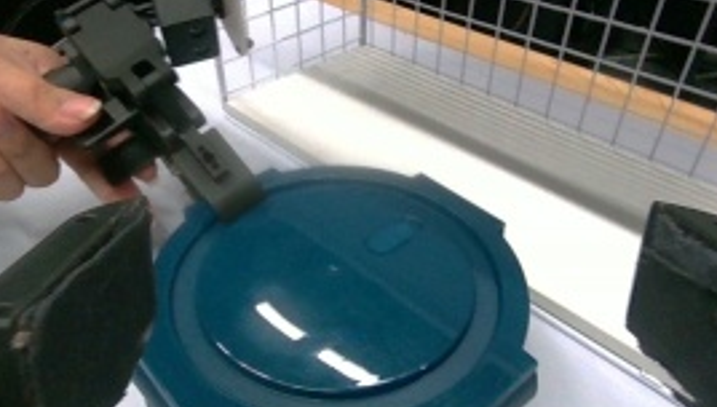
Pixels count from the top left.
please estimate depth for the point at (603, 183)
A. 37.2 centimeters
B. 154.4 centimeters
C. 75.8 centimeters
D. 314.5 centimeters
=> A
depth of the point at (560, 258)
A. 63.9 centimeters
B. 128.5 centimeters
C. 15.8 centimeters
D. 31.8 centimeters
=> D
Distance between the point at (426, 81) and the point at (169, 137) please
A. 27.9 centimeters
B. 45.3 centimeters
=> A
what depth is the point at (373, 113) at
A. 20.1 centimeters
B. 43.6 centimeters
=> B
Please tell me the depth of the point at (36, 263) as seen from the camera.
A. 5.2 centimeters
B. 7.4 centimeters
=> B
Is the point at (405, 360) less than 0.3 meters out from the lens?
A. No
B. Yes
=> B
